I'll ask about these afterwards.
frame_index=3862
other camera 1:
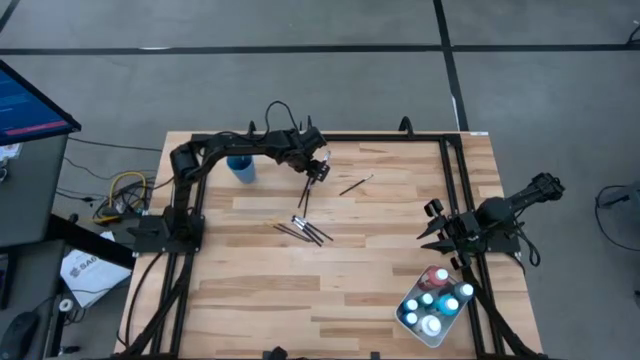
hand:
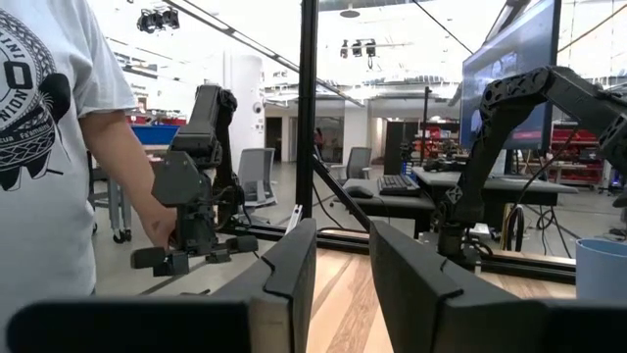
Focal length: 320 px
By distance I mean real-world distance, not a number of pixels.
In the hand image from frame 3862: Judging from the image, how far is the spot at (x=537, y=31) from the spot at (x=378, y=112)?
Roughly 428 cm.

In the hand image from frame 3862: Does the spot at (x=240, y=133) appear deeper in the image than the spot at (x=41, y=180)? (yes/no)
Yes

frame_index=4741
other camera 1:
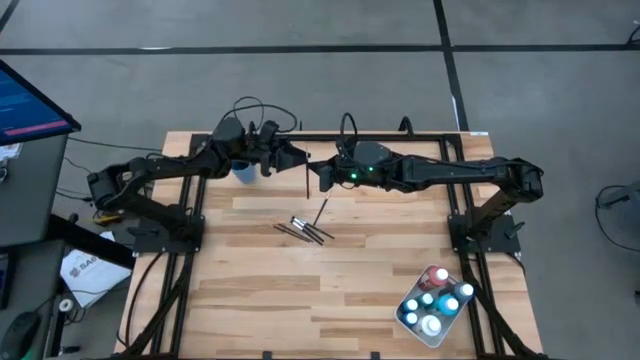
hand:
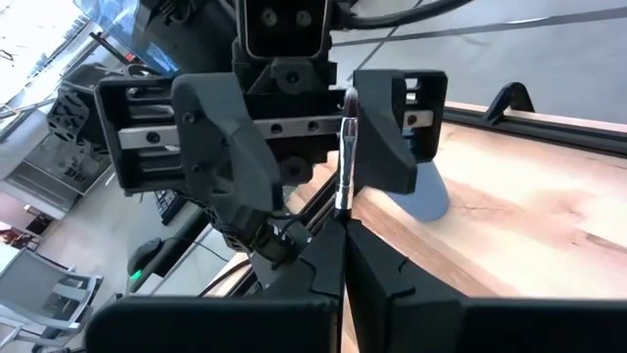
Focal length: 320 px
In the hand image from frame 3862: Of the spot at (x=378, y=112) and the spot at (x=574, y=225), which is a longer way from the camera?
Probably the spot at (x=378, y=112).

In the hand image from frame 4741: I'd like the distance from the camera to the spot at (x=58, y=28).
About 371 cm.

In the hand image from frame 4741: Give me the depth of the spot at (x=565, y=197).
About 35 cm.

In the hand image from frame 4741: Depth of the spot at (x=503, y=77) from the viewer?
Looks like 180 cm.

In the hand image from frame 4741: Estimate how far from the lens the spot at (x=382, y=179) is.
Approximately 13 cm.

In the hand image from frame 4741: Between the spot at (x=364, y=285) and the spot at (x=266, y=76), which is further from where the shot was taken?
The farther one is the spot at (x=266, y=76).

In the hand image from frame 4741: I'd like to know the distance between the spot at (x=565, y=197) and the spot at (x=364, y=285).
They're about 39 cm apart.

